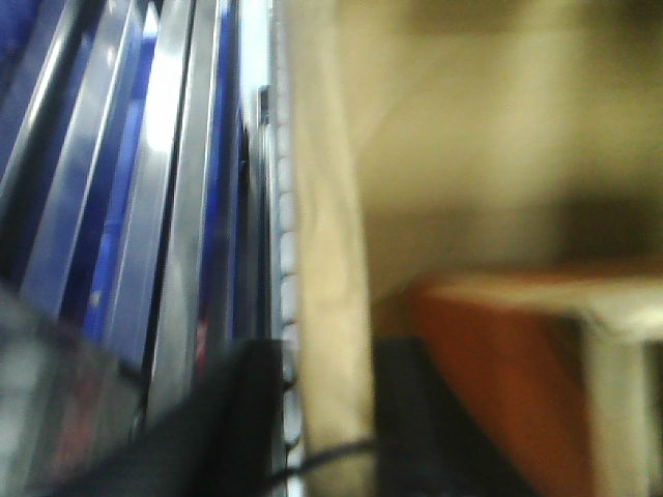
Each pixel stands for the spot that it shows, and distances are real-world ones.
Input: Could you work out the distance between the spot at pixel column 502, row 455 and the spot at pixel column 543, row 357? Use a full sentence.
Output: The actual distance between the spot at pixel column 502, row 455 and the spot at pixel column 543, row 357 is close to 11.0 centimetres.
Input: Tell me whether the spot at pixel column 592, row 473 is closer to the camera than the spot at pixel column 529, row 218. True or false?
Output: true
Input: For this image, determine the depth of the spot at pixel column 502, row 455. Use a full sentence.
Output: In camera coordinates, the spot at pixel column 502, row 455 has a depth of 7.3 centimetres.
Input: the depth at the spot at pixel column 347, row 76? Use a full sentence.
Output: In this image, the depth of the spot at pixel column 347, row 76 is roughly 28.0 centimetres.
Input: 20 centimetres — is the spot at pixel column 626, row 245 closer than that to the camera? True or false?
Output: false
